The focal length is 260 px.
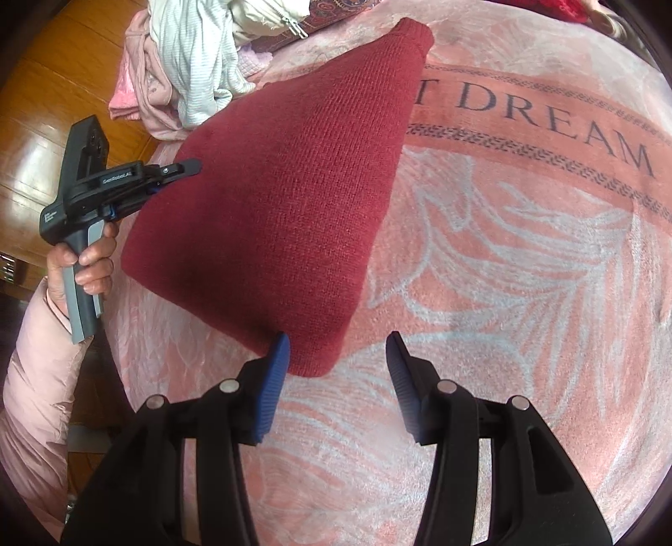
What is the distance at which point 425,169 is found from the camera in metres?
0.193

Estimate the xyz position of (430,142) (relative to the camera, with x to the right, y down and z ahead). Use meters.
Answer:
(0.081, -0.118, 0.195)

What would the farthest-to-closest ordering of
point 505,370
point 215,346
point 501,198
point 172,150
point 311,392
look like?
1. point 172,150
2. point 215,346
3. point 311,392
4. point 501,198
5. point 505,370

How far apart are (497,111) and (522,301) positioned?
0.551 ft

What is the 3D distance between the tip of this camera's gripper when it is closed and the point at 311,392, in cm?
8.6

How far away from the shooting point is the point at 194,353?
0.843 feet

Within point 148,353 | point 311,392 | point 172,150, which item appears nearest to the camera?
point 311,392

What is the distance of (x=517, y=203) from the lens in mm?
151

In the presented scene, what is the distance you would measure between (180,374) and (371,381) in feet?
0.811

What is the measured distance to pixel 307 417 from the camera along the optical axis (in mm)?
185

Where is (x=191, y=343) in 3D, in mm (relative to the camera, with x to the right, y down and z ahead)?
(-173, 80, 263)

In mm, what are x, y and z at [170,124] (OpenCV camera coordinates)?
(-370, -335, 409)

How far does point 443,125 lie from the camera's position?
7.50 inches

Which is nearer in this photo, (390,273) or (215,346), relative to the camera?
(390,273)

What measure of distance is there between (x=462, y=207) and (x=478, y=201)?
1.4cm

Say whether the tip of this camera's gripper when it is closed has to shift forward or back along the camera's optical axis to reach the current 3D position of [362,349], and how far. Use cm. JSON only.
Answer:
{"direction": "forward", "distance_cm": 5.6}

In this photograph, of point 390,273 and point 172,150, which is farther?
point 172,150

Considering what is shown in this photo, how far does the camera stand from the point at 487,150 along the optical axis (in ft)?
0.548

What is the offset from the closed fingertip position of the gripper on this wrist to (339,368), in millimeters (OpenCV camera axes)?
(1, 34, 58)

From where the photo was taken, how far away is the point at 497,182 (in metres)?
0.160

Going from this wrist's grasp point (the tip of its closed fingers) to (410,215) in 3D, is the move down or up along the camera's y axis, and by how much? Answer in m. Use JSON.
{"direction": "up", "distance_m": 0.084}

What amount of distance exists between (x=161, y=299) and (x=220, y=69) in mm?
379

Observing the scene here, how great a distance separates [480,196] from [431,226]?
0.152ft

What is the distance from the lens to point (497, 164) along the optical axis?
0.530ft

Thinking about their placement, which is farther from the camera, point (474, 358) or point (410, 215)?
point (410, 215)

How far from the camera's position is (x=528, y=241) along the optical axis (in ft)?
0.468

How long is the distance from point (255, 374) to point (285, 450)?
0.501ft
